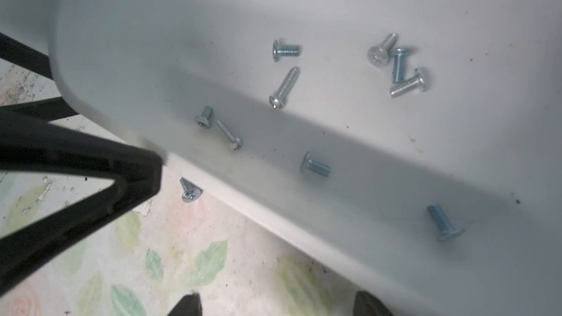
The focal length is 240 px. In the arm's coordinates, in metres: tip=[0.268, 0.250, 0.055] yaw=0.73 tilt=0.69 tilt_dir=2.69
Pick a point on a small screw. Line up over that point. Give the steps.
Small screw: pixel (237, 142)
Spot straight below the gripper: (294, 272)
Offset right in the image ~ -0.031 m
Offset up in the image ~ 0.068 m
Image right, in the arm's axes = (cos(yaw), sin(yaw)) = (cos(0.73), sin(0.73)) = (0.745, 0.667)
Image up, in the arm's axes = (-sin(yaw), cos(yaw)) = (-0.667, 0.745)
Move = offset right * image right + offset up * image up = -0.031 * (0.745, 0.667) + 0.068 * (-0.667, 0.745) = (-0.068, 0.030) m
Goal = tip + move = (0.268, 0.250) + (-0.068, 0.030) = (0.200, 0.280) m
Distance to move = sqrt((-0.068)**2 + 0.030**2) = 0.074 m
Lined up before the move (within 0.02 m)? 0.074 >= 0.02, so no
